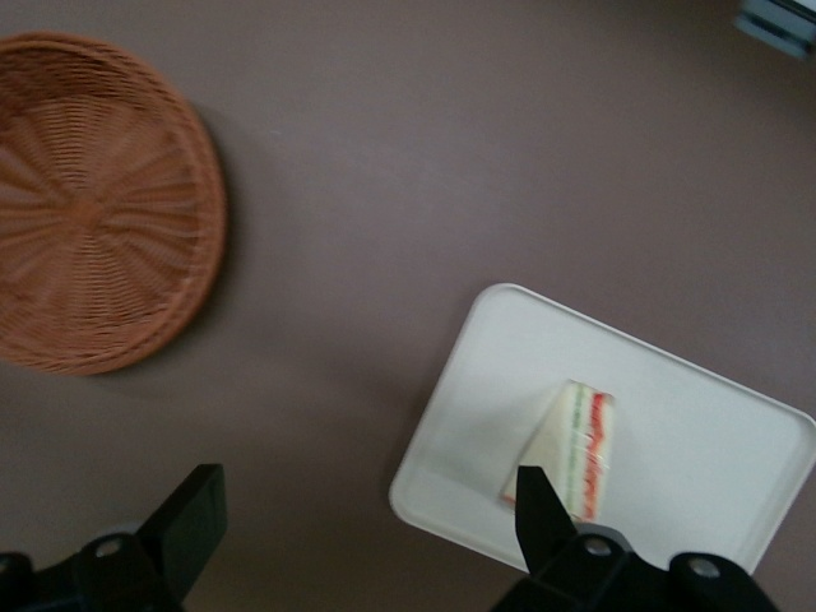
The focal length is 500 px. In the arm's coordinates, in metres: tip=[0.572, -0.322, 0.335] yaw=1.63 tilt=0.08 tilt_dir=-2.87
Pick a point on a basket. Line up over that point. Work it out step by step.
Basket: at (115, 207)
Spot straight below the gripper: (403, 337)
Error right in the image ~ -0.271 m
Error up in the image ~ 0.130 m
Image right, in the arm's axes = (cos(yaw), sin(yaw)) = (cos(1.63), sin(1.63)) = (-0.059, 0.998)
Image up, in the arm's axes = (-sin(yaw), cos(yaw)) = (-0.998, -0.059)
Move = error right * image right + error up * image up = -0.271 * (-0.059, 0.998) + 0.130 * (-0.998, -0.059) = (-0.114, -0.278) m
New position = tip + move = (0.572, -0.322) + (-0.114, -0.278) = (0.458, -0.600) m
Distance to move = sqrt((-0.114)**2 + (-0.278)**2) = 0.300 m
Lined up to begin with (within 0.02 m)? 0.300 >= 0.02, so no
